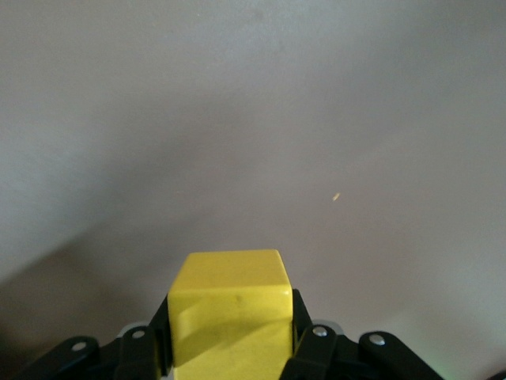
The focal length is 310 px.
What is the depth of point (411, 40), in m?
0.29
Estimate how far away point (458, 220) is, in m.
0.38
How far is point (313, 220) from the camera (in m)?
0.35
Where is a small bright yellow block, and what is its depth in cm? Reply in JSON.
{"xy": [231, 313], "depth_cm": 11.7}
